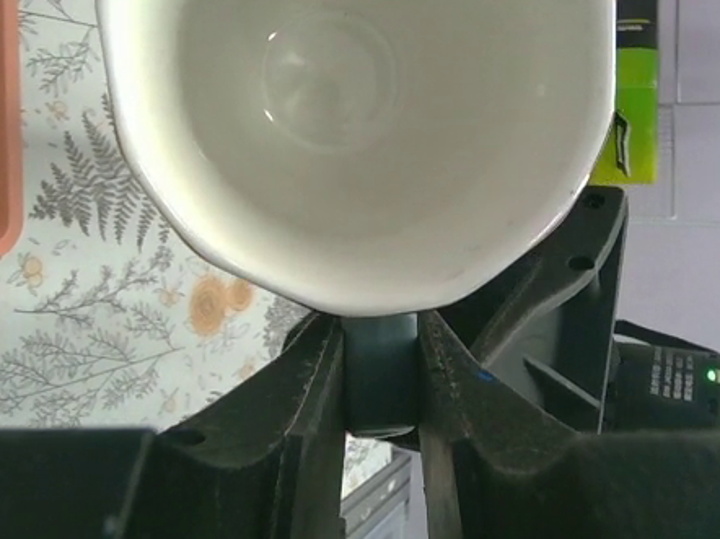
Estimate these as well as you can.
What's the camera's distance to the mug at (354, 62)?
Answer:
Roughly 0.14 m.
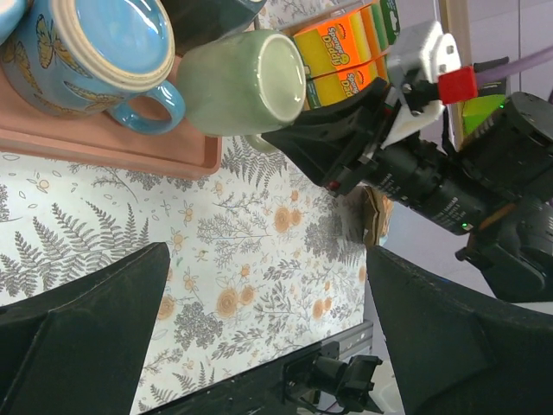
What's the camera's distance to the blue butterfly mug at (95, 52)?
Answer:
Roughly 0.20 m.
